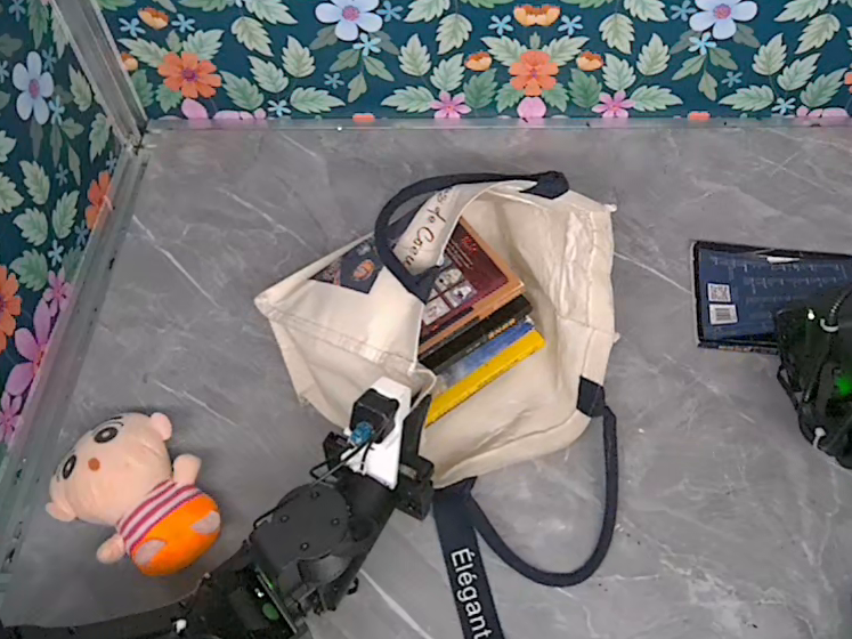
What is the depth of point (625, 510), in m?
0.879
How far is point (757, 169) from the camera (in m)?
1.180
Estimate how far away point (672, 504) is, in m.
0.880
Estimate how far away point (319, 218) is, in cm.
112.3
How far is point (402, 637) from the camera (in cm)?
80.3
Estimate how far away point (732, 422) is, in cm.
94.1
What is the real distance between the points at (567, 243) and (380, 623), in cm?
42.0
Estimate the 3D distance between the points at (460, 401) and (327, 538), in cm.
32.5
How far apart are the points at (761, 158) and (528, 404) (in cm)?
52.7
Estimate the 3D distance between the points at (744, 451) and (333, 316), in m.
0.470
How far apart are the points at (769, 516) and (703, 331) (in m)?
0.211
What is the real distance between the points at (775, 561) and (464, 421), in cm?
34.8
